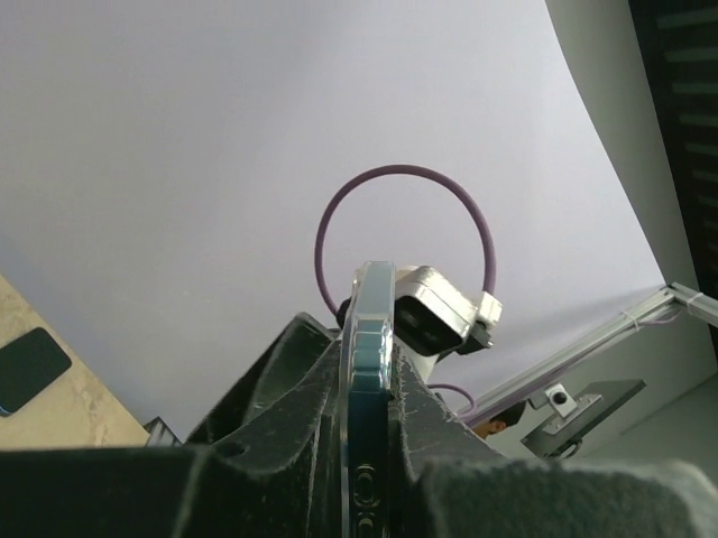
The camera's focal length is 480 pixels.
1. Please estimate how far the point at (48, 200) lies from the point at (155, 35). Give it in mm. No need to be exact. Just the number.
272
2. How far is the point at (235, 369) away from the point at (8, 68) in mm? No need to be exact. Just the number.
521
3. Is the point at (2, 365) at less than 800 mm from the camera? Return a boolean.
true
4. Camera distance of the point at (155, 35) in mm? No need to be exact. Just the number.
666
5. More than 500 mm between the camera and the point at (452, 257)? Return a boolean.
true
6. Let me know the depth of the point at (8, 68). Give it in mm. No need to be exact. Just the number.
654
